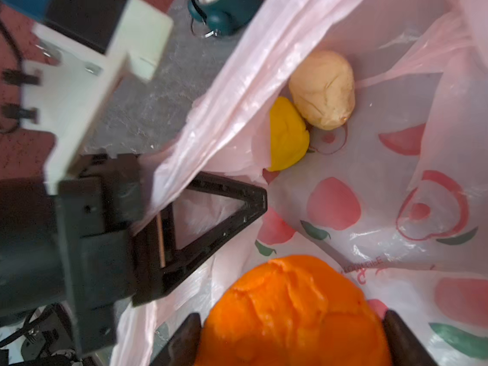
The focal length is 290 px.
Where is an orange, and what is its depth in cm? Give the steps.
Location: (294, 340)
Endpoints: (200, 343), (387, 343)
Size in the image = 387 - 200 = 187 px
True size ~ 5.7 cm
Depth = focal length * true size / size in the image = 290 * 5.7 / 187 = 8.8 cm
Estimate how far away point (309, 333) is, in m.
0.08
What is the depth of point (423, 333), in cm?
23.4
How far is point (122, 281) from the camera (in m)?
0.11
